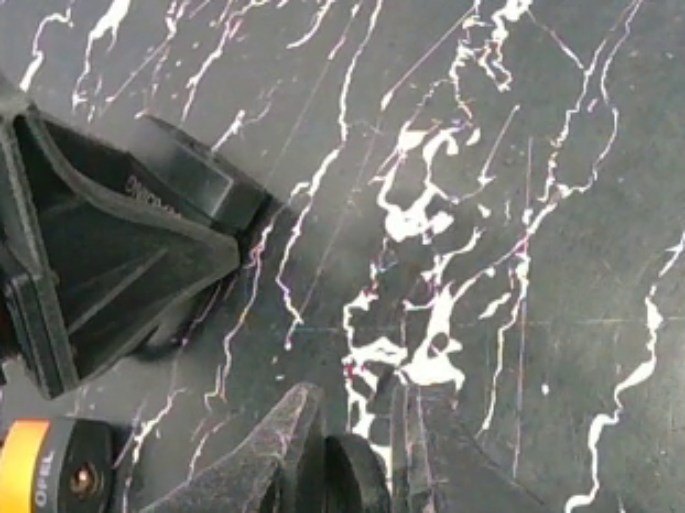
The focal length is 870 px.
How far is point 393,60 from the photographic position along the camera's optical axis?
31.6 cm

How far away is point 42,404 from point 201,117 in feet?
0.44

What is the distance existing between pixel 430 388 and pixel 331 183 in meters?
0.09

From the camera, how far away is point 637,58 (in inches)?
10.54

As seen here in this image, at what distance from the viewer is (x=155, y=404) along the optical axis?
0.33 metres

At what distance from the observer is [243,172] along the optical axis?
338 millimetres

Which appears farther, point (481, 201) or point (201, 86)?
point (201, 86)

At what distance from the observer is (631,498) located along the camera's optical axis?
0.768ft

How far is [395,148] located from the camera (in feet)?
1.00

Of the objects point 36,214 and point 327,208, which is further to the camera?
point 327,208

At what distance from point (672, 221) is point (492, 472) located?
0.570ft

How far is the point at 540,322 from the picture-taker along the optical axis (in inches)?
10.29

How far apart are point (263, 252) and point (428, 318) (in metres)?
0.07

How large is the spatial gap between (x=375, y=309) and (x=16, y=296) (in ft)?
0.37

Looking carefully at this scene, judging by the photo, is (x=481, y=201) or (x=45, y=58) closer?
(x=481, y=201)

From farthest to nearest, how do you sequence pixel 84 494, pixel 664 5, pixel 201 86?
pixel 201 86 > pixel 84 494 > pixel 664 5

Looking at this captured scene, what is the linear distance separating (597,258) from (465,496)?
0.594 feet

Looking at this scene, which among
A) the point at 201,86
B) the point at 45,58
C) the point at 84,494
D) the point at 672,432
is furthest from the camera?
the point at 45,58

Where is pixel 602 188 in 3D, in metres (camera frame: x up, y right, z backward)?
(0.021, 0.080, -0.263)

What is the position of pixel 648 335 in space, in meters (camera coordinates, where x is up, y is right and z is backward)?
(-0.023, 0.088, -0.244)

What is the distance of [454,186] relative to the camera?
0.950 feet

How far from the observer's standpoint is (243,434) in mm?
308

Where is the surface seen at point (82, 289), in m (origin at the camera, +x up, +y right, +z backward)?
(-0.010, -0.079, -0.272)
